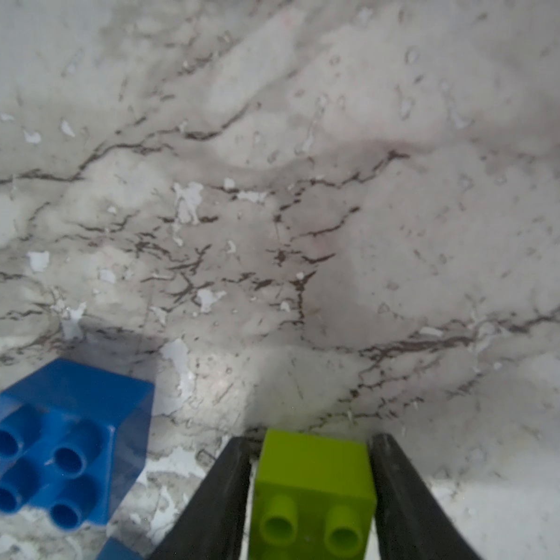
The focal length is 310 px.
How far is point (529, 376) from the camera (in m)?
0.090
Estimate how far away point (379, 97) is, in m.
0.077
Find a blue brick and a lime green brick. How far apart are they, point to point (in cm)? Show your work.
Blue brick: pixel (68, 436), depth ≈ 7.8 cm
Lime green brick: pixel (314, 486), depth ≈ 7.8 cm
Difference across the image ≈ 6.2 cm
Depth difference = 7.8 - 7.8 = 0.0 cm
Total distance = sqrt(difference across the image^2 + depth difference^2) = sqrt(6.2^2 + 0.0^2) = 6.2 cm
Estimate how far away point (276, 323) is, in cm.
9.1
